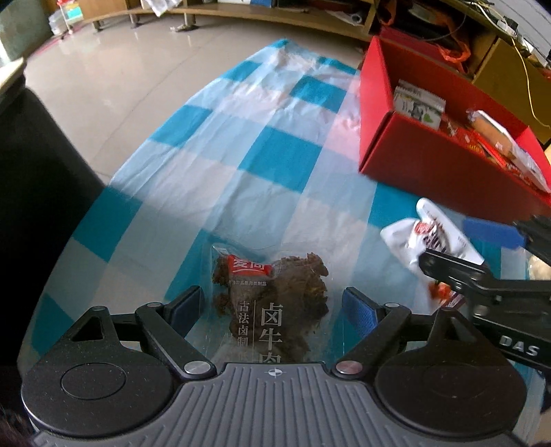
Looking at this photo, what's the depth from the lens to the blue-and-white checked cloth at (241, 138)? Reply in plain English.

It's 0.213 metres away.

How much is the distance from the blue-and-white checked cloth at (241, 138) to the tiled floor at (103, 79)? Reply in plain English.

0.920 metres or so.

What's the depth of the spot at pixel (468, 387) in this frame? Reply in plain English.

The spot at pixel (468, 387) sits about 0.041 metres away.

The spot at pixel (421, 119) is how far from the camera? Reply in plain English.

It's about 0.208 metres away.

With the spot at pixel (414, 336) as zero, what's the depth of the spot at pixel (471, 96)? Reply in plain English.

Roughly 0.150 metres farther from the camera.

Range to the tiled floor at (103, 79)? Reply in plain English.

Roughly 0.681 metres from the viewpoint.

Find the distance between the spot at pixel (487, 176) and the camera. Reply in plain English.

I'd say 0.153 metres.

